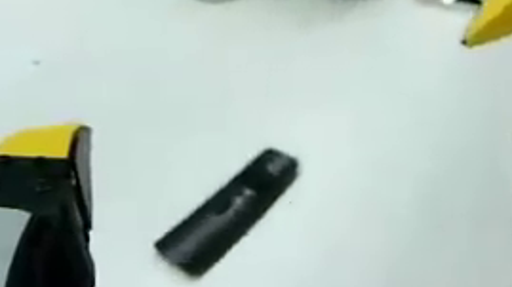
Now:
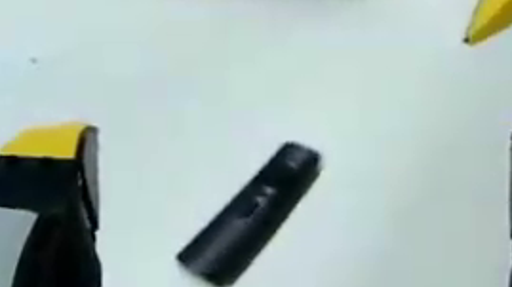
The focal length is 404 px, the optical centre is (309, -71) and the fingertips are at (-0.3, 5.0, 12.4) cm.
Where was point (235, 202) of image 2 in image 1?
[214, 200]
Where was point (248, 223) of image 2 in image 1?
[224, 219]
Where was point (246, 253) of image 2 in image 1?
[220, 246]
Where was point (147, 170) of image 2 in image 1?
[135, 167]
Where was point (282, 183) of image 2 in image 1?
[261, 186]
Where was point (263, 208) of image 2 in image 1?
[240, 207]
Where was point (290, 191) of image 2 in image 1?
[266, 193]
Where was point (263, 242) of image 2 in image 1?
[237, 237]
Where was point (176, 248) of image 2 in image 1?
[155, 237]
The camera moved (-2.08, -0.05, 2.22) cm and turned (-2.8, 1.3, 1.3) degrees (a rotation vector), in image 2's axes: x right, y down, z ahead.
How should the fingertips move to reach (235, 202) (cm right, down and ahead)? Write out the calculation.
In image 1: (214, 200)
Lens distortion: too large to triangulate
Depth ≈ 24.5 cm
Right of the camera ≈ -5.4 cm
Down from the camera ≈ 20.1 cm
From the fingertips = (right, down, depth) - fingertips = (-5.4, 20.1, 24.5) - (-0.3, 5.0, 12.4) = (-5.1, 15.1, 12.1) cm
Between the fingers? no
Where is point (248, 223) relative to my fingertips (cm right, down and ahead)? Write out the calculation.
In image 1: (224, 219)
Lens distortion: too large to triangulate
Depth ≈ 22.7 cm
Right of the camera ≈ -4.3 cm
Down from the camera ≈ 20.7 cm
From the fingertips = (right, down, depth) - fingertips = (-4.3, 20.7, 22.7) - (-0.3, 5.0, 12.4) = (-4.0, 15.7, 10.3) cm
Between the fingers? no
